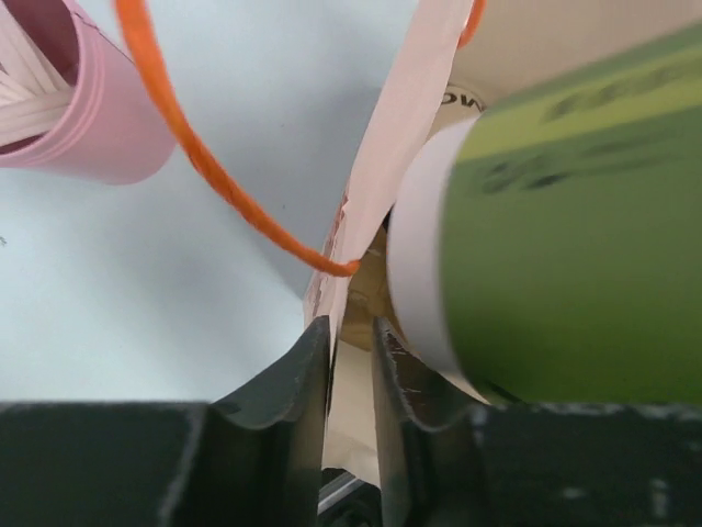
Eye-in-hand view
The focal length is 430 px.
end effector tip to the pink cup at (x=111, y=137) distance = 22 cm
